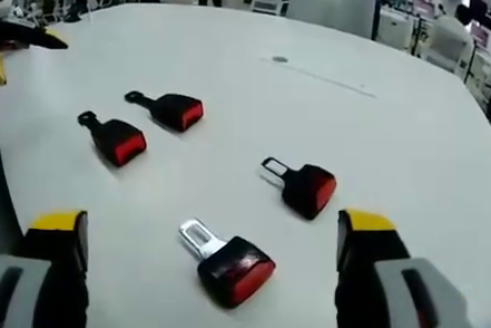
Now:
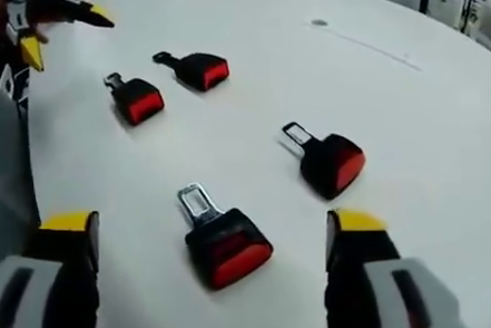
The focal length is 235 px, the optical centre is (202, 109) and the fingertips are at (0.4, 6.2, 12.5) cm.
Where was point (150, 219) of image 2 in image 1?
[155, 254]
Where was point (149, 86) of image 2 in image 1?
[131, 128]
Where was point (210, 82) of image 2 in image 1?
[188, 122]
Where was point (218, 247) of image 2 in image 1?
[230, 270]
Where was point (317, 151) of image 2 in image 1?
[295, 180]
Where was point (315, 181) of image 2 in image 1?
[297, 205]
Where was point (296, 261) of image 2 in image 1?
[296, 275]
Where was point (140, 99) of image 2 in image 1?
[124, 141]
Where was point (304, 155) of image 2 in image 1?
[284, 185]
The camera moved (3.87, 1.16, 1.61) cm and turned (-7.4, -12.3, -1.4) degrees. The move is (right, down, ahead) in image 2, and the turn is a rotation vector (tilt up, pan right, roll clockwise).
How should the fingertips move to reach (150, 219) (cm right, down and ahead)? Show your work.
Match in image 1: (155, 254)
Lens distortion: too large to triangulate
Depth by eye ≈ 17.9 cm
Right of the camera ≈ -4.3 cm
Down from the camera ≈ 9.2 cm
From the fingertips = (right, down, depth) - fingertips = (-4.3, 9.2, 17.9) - (0.4, 6.2, 12.5) = (-4.7, 3.0, 5.4) cm
Between the fingers? no
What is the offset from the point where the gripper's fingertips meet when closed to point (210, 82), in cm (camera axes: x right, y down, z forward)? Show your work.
Match in image 1: (188, 122)
Lens distortion: small
Without the rotation = (188, 122) rotated by (7.4, 12.3, 1.4) degrees = (239, 92)
Parallax in x = 239 - 210 = 29 px
Pixels from centre = 239 - 202 = 37 px
Depth = (focal length × move right - pixels from centre × move ahead) / parallax = (235 × 3.87 - 37 × 1.61) / 29 = (909.45 - 59.57) / 29 = 849.88 / 29 = 29.3 cm
Right of the camera = (x - centre x) × depth / focal length = (210 - 202) × 29.3 / 235 = 1.0 cm
Down from the camera = (y - centre y) × depth / focal length = (82 - 109) × 29.3 / 235 = -3.4 cm
From the fingertips = (right, down, depth) - fingertips = (1.0, -3.4, 29.3) - (0.4, 6.2, 12.5) = (0.6, -9.6, 16.8) cm
Between the fingers? no
